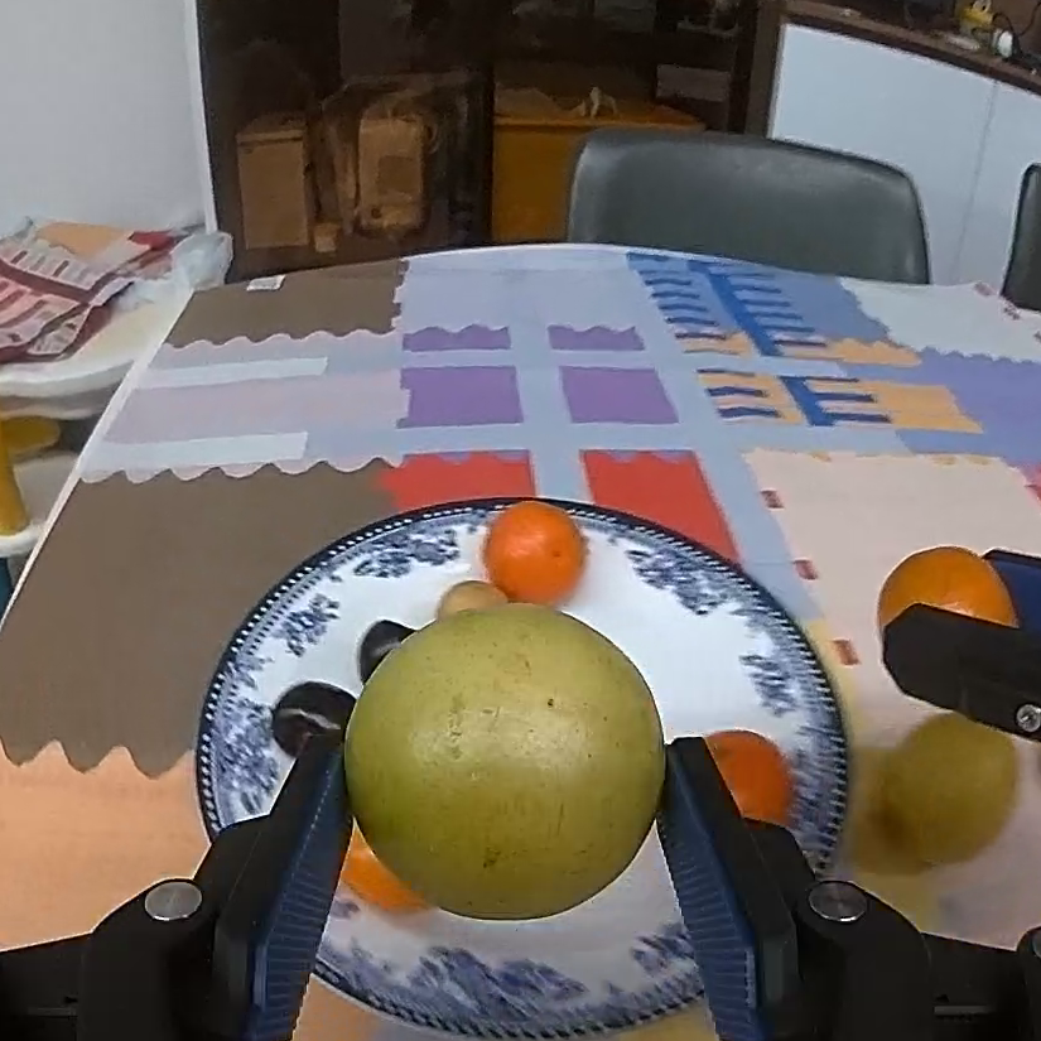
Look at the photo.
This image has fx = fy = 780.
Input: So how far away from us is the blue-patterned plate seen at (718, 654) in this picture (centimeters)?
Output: 28.0
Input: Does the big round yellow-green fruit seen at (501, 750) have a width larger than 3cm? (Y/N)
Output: Y.
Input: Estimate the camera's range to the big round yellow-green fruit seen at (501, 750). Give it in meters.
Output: 0.091
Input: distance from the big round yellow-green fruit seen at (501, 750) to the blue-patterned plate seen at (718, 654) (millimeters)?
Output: 206
